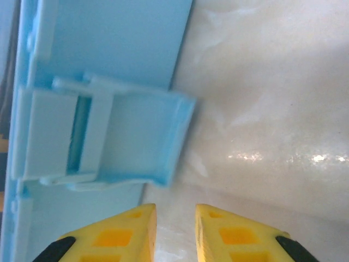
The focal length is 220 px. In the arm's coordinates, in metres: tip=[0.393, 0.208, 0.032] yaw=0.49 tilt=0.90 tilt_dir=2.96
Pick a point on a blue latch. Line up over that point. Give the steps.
Blue latch: at (114, 137)
Where the gripper would land: (202, 205)
Offset right in the picture ≈ -0.022 m
Offset up in the picture ≈ 0.035 m
Picture right, in the arm's axes = (cos(yaw), sin(yaw)) = (cos(0.49), sin(0.49)) = (0.882, 0.471)
Picture up, in the arm's axes = (-sin(yaw), cos(yaw)) = (-0.471, 0.882)
Move = offset right × picture right + offset up × picture up = -0.022 × (0.882, 0.471) + 0.035 × (-0.471, 0.882) = (-0.036, 0.021) m
Goal = tip + move = (0.393, 0.208) + (-0.036, 0.021) = (0.357, 0.229) m
Distance to move = √((-0.036)² + 0.021²) = 0.042 m
Lined up already (within 0.02 m)? 0.042 ≥ 0.02, so no
